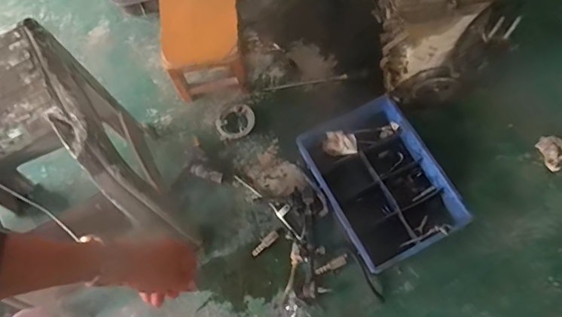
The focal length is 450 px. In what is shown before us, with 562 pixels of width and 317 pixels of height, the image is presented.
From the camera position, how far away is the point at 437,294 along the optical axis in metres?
1.248

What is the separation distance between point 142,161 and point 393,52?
80.7cm

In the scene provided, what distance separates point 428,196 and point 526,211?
29.3 centimetres

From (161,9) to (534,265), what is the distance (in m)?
1.306

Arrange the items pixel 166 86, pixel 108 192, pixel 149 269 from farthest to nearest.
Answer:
pixel 166 86
pixel 108 192
pixel 149 269

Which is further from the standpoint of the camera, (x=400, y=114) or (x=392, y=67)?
(x=400, y=114)

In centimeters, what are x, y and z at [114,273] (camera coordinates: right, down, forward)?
(-17.3, 11.9, 46.5)

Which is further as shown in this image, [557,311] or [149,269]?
[557,311]

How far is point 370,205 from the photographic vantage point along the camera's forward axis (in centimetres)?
130.7

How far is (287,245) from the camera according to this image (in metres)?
1.274

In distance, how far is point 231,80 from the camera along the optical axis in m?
1.432

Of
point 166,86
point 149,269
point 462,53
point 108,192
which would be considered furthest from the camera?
point 166,86

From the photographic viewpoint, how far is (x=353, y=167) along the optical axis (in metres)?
1.288

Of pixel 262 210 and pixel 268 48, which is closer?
pixel 262 210

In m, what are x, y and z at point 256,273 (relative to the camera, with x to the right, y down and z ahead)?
(-0.069, 0.324, 1.259)

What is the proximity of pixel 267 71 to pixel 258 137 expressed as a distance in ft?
0.823

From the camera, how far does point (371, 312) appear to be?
124.8 cm

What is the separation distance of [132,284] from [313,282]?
81.3 cm

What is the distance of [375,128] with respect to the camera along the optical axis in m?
1.359

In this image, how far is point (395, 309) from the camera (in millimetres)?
1243

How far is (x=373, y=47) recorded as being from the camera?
1539 mm

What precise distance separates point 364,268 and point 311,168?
314 millimetres

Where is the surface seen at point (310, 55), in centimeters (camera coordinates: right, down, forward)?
(9.8, -34.6, 150.4)
